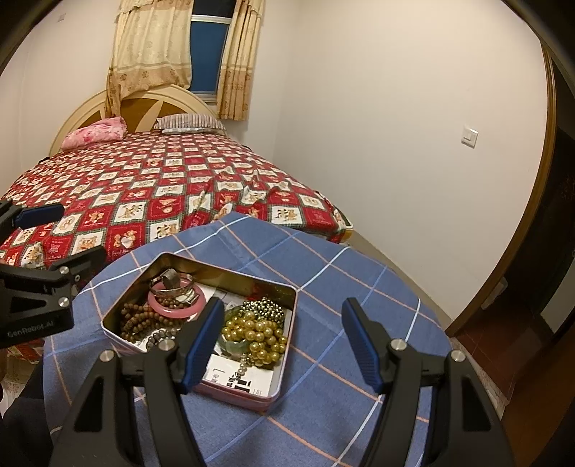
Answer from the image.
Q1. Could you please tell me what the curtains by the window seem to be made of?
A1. Fabric

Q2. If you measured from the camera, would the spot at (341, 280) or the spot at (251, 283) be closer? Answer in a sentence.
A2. Comparing the spot at (341, 280) with the spot at (251, 283), the nearer to the camera is the spot at (251, 283).

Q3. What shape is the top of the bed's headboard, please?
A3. Curved, like an arch

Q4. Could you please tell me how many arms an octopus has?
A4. Eight arms

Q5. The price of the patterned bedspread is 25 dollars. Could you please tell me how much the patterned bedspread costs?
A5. The patterned bedspread costs 25 dollars.

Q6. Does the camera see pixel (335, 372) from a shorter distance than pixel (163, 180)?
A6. Yes.

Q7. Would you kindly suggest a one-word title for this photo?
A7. Bedroom

